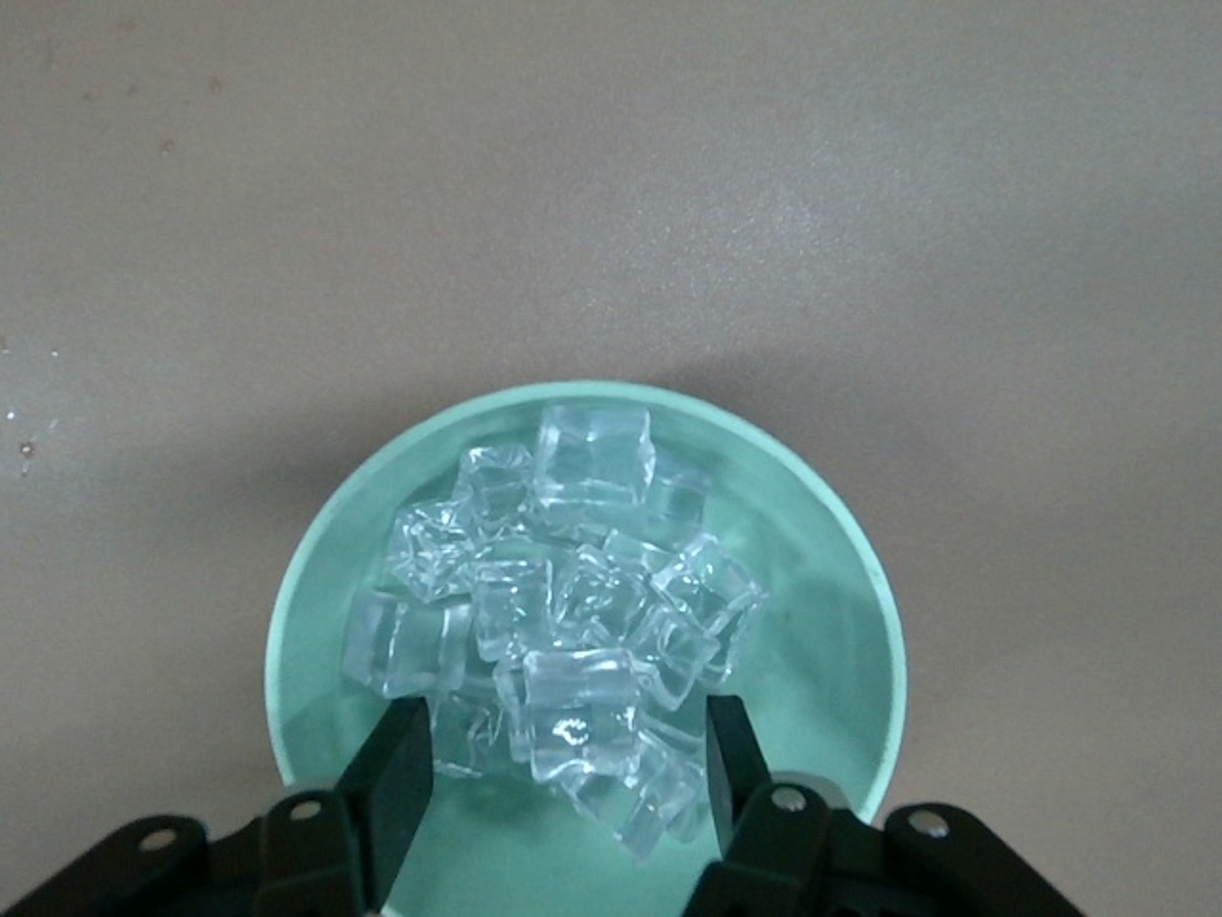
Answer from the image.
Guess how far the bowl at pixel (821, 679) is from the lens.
roughly 17.1 cm
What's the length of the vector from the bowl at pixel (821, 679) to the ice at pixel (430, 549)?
roughly 9.6 cm
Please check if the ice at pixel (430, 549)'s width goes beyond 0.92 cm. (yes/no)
yes
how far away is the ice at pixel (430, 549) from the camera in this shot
roughly 17.4 cm
